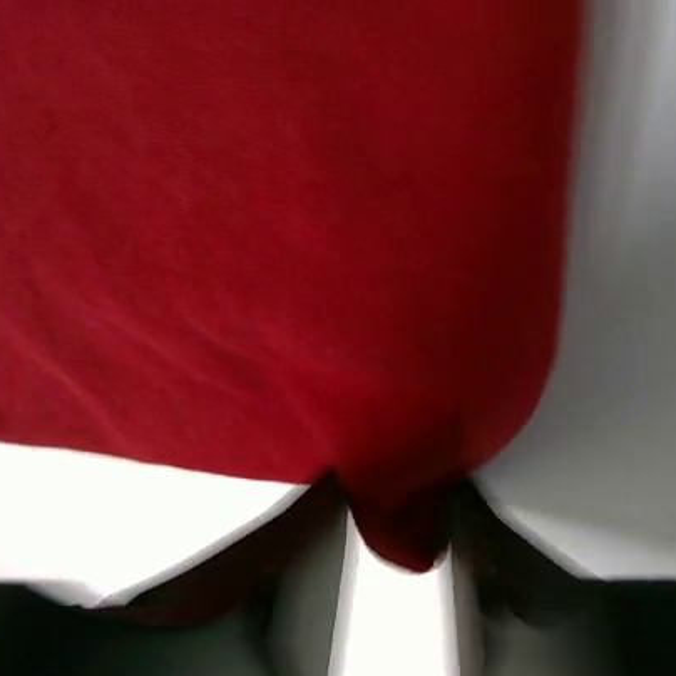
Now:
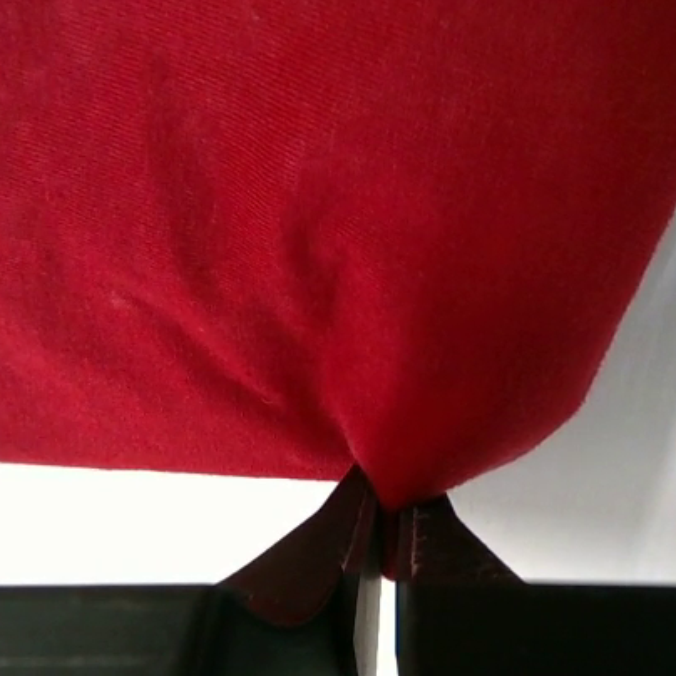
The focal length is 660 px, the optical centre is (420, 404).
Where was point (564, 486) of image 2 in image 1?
[638, 475]
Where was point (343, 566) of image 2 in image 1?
on the gripper
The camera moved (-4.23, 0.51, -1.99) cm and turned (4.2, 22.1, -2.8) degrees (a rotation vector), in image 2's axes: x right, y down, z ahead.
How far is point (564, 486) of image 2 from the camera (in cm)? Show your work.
In image 1: (638, 475)
Lens distortion: small
Without the rotation = (638, 475) rotated by (-4.2, -22.1, 2.8) degrees = (372, 524)
Parallax in x = 372 − 564 = -192 px
Pixels from centre = 372 − 420 = -48 px
Depth = (focal length × move right − pixels from centre × move ahead) ÷ parallax = (660 × (-4.23) − (-48) × (-1.99)) ÷ (-192) = (-2791.8 − 95.52) ÷ (-192) = -2887.32 ÷ (-192) = 15.0 cm
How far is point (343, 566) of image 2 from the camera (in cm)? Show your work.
In image 1: it moves with the camera, so can't triangulate
Depth by eye ≈ 9.0 cm
